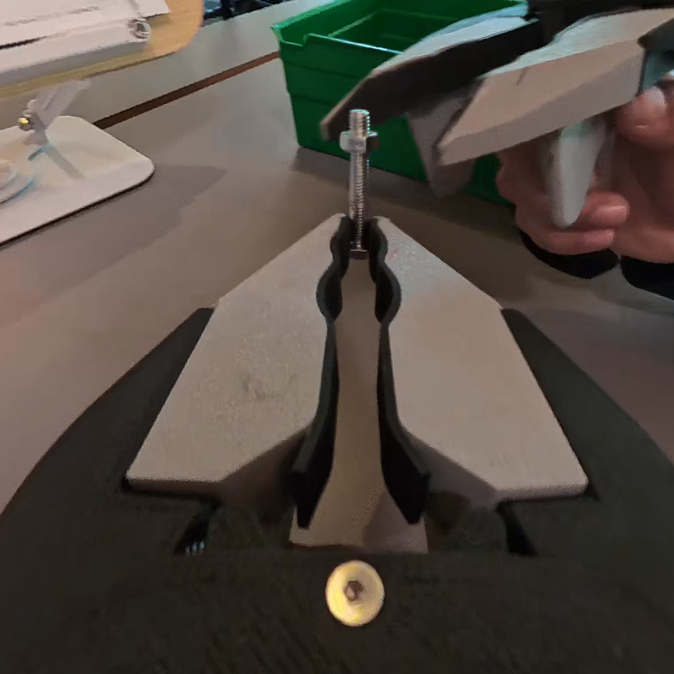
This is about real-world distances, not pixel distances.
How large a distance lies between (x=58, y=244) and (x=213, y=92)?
0.273 m

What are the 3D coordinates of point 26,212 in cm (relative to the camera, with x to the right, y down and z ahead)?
(-22.2, -9.2, 34.0)

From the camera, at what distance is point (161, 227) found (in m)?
0.337

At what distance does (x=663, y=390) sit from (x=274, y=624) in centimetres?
26.4

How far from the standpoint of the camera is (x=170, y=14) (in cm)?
30.3

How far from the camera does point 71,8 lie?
10.21 inches

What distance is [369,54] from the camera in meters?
0.309

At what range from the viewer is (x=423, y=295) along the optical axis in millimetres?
98

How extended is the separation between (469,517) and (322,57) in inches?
14.04

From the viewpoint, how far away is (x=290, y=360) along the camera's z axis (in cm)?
8.6

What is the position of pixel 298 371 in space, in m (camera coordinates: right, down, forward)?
(-0.006, 0.005, 0.084)

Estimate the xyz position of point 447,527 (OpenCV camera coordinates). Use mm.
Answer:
(18, 28, 78)

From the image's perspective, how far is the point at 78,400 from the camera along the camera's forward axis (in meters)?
0.247

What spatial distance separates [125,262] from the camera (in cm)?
31.2

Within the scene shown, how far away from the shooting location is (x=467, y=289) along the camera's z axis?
0.099 m

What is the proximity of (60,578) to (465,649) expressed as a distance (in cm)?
4.6
